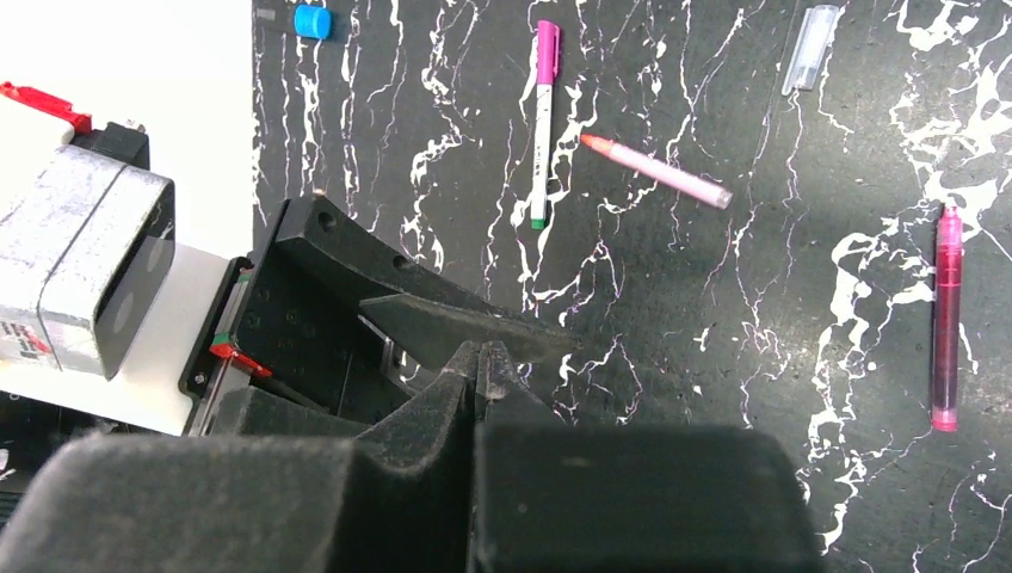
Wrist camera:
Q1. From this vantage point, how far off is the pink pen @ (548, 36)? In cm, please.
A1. 34.9

